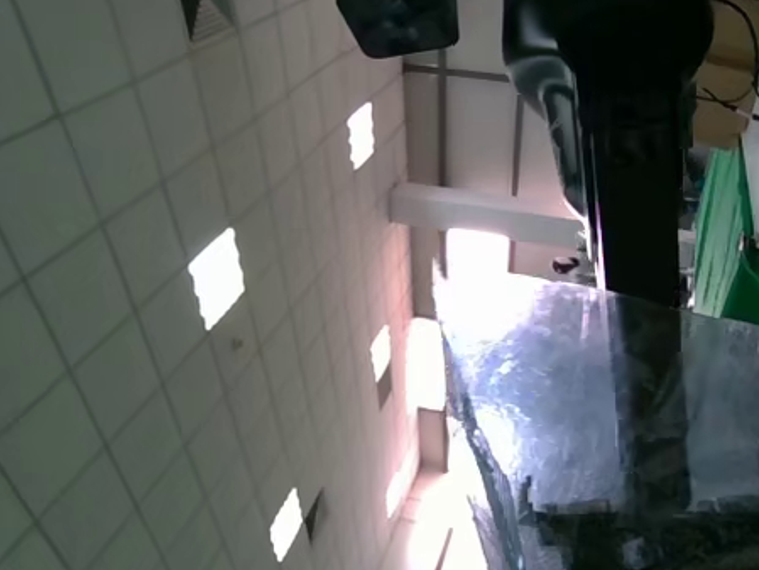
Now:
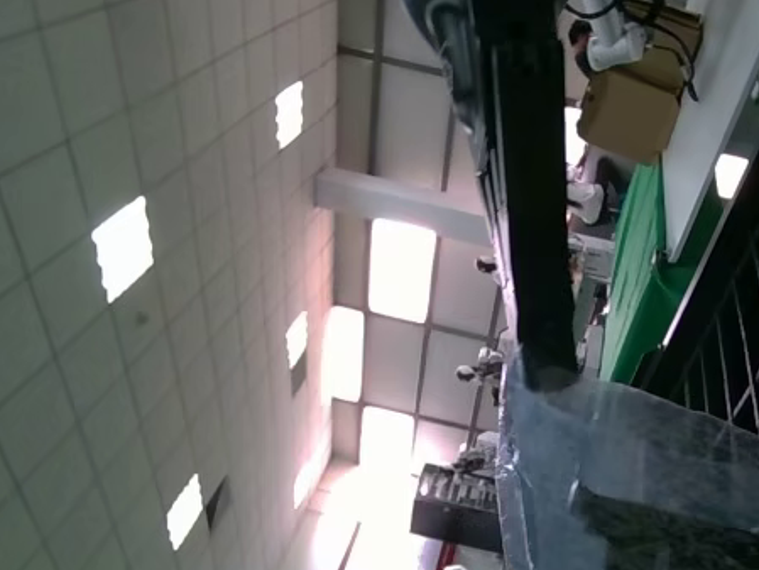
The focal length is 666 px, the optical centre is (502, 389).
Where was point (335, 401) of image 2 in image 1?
[420, 411]
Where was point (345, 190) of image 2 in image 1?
[419, 203]
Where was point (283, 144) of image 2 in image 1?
[357, 165]
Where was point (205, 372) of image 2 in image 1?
[297, 391]
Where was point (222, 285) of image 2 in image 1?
[308, 305]
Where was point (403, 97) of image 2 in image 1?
[469, 106]
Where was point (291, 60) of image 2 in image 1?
[360, 82]
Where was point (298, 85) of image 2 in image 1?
[367, 106]
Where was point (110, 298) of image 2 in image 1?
[208, 326]
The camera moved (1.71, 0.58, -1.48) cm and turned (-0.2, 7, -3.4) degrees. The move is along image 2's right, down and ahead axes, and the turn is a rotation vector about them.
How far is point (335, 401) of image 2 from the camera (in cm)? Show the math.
Match in image 1: (420, 411)
Lens distortion: small
With the camera's turn undone = (420, 411) rotated by (0.2, -7, 3.4) degrees = (335, 402)
Shift in y = 402 - 401 = 1 px, too small to triangulate
Depth: about 1015.2 cm
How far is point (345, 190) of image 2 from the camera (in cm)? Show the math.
Match in image 1: (419, 203)
Lens distortion: small
With the camera's turn undone = (419, 203) rotated by (0.2, -7, 3.4) degrees = (346, 189)
Shift in x = 346 - 345 = 1 px, too small to triangulate
Depth: about 762.9 cm
